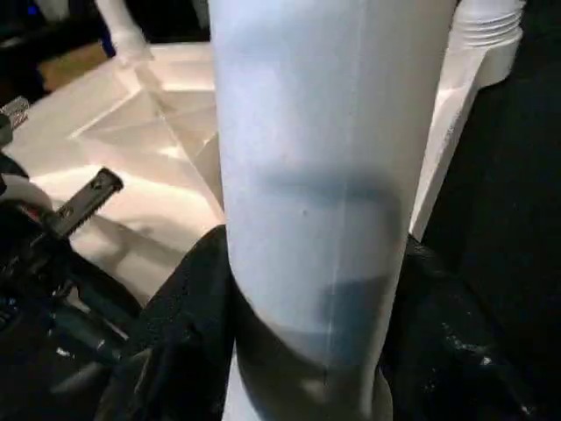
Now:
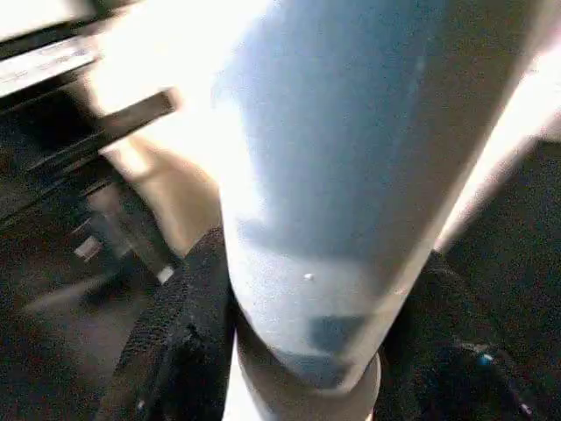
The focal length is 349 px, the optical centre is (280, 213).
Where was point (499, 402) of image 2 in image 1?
on the gripper
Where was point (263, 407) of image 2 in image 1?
out of view
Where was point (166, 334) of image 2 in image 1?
on the gripper
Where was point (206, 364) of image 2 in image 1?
on the gripper
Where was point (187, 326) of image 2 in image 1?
on the gripper
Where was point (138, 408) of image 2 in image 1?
on the gripper
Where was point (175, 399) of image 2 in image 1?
on the gripper
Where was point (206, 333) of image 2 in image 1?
on the gripper
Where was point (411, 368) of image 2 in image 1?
on the gripper
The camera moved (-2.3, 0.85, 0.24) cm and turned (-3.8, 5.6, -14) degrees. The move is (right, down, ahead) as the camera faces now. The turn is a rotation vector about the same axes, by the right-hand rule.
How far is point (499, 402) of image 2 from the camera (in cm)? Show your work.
In image 1: it moves with the camera, so can't triangulate
Depth ≈ 5.6 cm
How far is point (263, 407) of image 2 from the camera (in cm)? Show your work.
In image 1: out of view, so can't triangulate
Depth ≈ 9.2 cm
